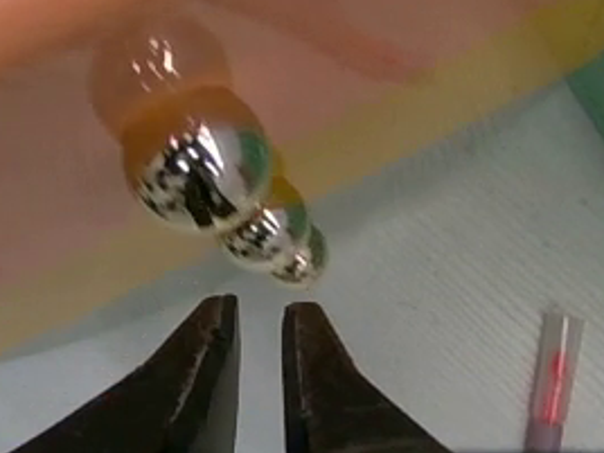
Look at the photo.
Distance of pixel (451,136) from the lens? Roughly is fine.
Maybe 34cm.

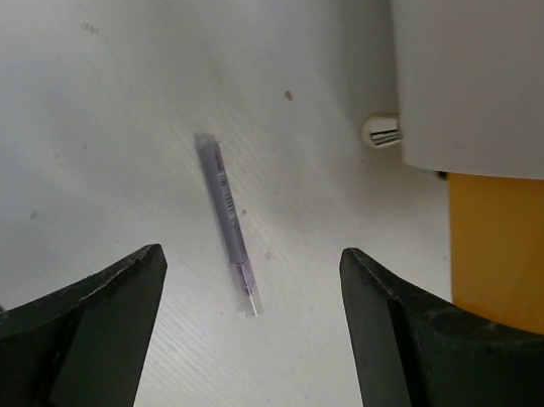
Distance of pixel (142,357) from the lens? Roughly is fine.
Maybe 12cm.

